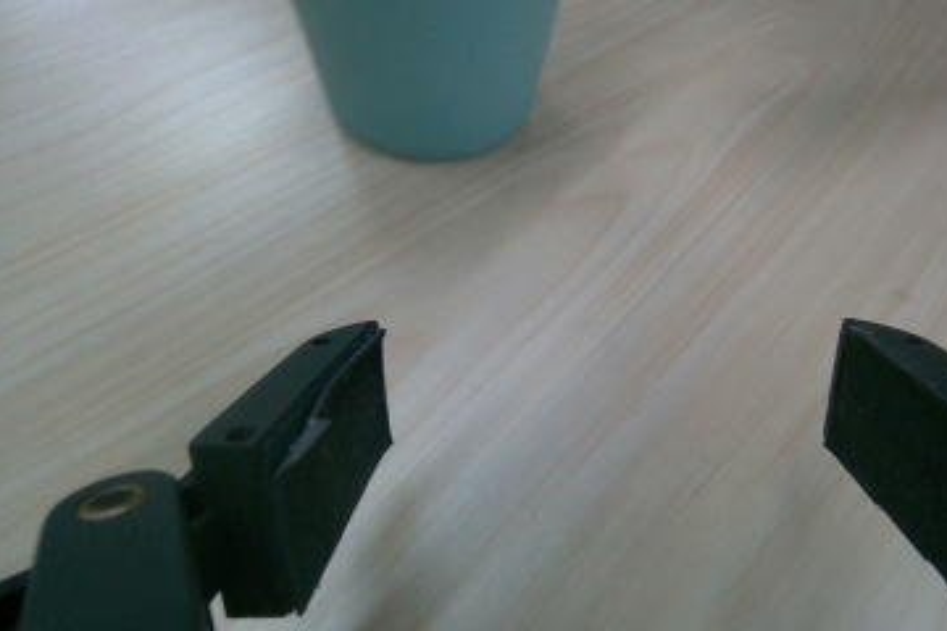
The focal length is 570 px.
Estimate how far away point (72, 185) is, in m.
0.159
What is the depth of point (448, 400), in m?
0.143
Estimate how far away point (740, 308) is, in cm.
17.2
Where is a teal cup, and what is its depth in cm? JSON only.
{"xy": [430, 64], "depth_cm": 15.0}
